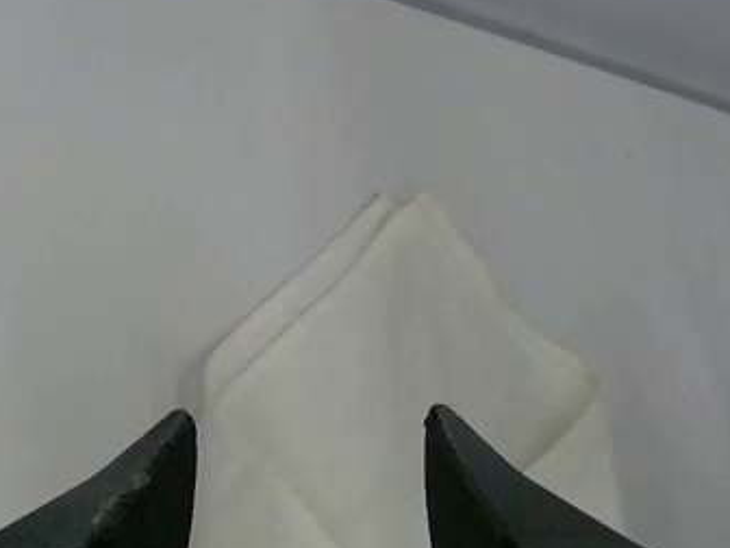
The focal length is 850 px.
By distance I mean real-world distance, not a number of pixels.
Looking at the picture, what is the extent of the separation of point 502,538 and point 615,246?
522mm

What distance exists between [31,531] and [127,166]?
0.356m

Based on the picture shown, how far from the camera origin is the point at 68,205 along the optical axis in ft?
1.309

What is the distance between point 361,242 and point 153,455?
36.4 cm

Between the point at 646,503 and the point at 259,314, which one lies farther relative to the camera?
the point at 646,503

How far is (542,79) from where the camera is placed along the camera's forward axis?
0.637 m

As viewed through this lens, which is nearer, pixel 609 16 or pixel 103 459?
pixel 103 459

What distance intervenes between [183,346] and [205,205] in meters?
0.082

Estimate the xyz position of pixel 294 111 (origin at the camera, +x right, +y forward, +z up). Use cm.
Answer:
(-4.2, 50.0, 9.4)

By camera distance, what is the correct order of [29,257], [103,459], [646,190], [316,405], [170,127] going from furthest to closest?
[646,190]
[170,127]
[316,405]
[29,257]
[103,459]

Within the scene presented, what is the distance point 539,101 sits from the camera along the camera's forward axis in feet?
2.041

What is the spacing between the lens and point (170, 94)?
0.461 meters

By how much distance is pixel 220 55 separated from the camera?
0.492 meters

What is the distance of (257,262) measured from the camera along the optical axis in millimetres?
437

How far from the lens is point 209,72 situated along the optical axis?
481mm

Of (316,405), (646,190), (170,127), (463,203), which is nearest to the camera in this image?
(316,405)

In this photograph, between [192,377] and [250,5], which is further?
[250,5]

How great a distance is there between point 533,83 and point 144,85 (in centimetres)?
29.7

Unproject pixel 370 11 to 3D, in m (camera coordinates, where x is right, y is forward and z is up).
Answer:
(0.003, 0.575, 0.173)

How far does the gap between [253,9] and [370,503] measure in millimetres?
303

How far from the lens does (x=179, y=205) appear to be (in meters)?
0.430

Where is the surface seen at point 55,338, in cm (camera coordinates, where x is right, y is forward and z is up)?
(-13.6, 36.5, -2.8)

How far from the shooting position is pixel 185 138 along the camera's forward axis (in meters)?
0.452
